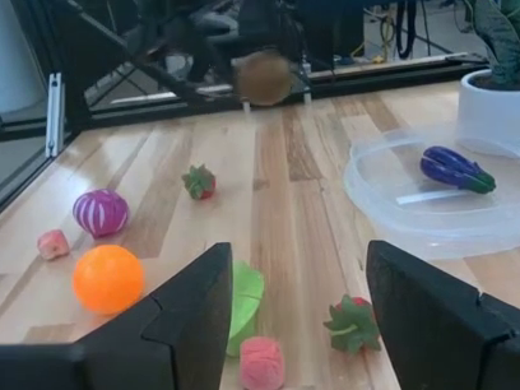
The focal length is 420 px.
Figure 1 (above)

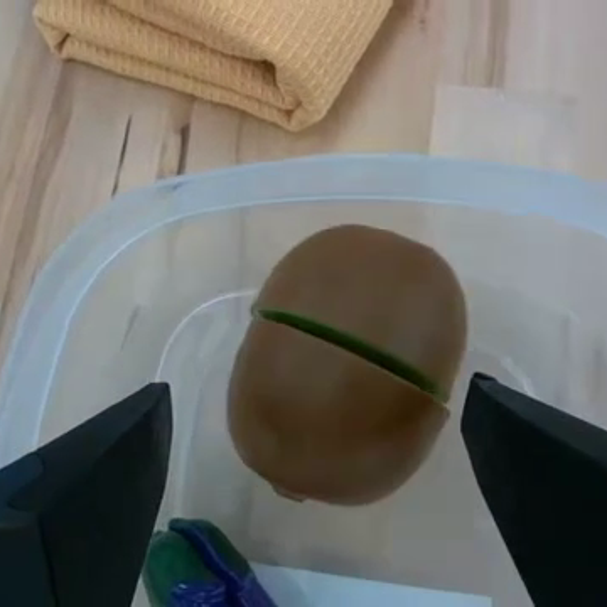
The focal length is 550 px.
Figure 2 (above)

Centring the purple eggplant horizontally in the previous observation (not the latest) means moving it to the left.
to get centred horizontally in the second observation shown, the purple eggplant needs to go right.
